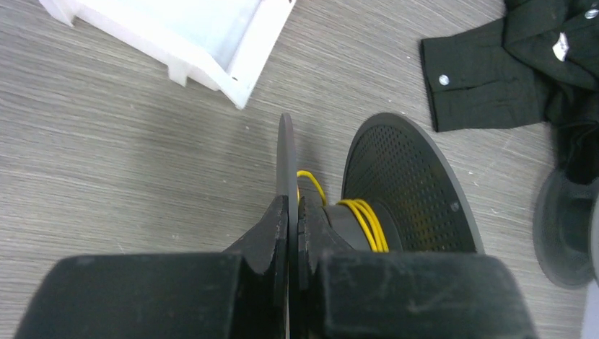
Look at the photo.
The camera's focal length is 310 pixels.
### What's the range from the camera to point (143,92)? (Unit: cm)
25.6

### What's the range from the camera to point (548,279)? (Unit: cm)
45.5

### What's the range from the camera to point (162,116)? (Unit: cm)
26.1

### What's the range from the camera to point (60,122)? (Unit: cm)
23.4

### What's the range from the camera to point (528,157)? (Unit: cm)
43.5

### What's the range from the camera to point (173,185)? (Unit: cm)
26.5

